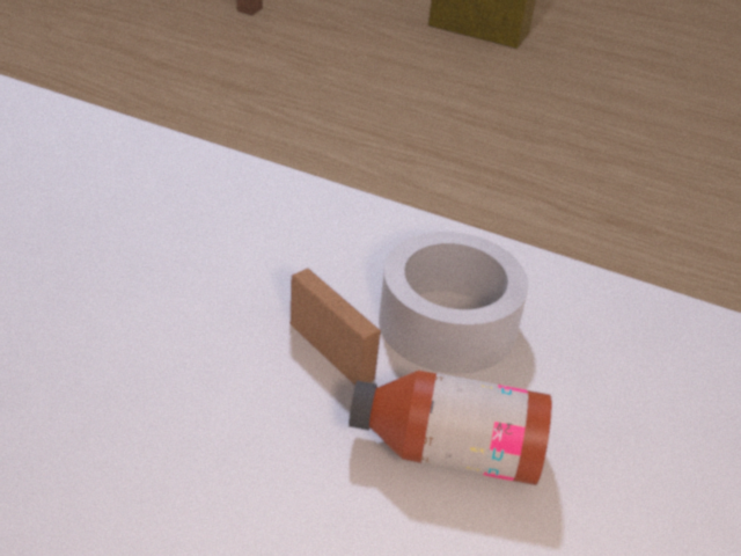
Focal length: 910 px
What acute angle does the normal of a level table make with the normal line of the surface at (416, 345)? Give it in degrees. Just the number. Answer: 90
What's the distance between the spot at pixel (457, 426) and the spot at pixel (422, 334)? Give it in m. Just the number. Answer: 0.10
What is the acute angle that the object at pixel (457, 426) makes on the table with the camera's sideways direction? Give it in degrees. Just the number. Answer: 10
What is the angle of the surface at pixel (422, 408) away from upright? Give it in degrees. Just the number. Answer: 58
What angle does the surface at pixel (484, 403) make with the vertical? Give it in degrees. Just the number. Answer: 79
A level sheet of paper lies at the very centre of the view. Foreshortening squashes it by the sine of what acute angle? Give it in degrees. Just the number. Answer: 39
